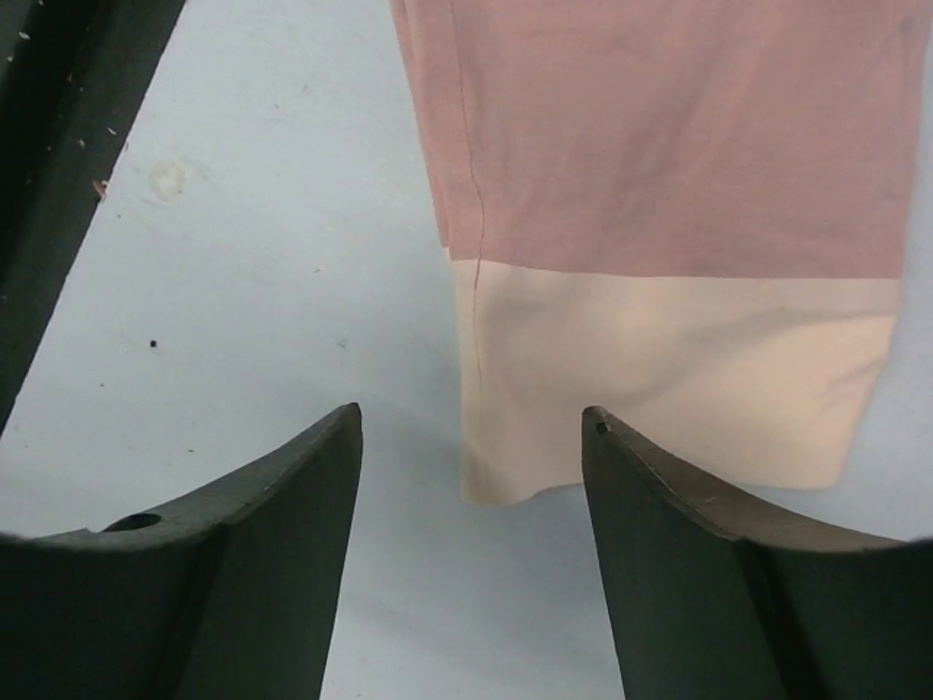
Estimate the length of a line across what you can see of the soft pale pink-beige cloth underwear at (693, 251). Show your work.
True size ≈ 15.5 cm
Opposite edges: (449, 251), (903, 251)
Apparent size = 903 - 449 = 454 px
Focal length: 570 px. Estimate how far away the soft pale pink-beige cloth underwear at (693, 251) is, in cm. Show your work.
Distance = focal length * true size / apparent size = 570 * 15.5 / 454 = 19.5 cm
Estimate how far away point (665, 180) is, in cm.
18.4
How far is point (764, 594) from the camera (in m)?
0.06
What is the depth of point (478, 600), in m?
0.20
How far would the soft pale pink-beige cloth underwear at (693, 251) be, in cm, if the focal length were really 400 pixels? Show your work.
Distance = focal length * true size / apparent size = 400 * 15.5 / 454 = 13.7 cm
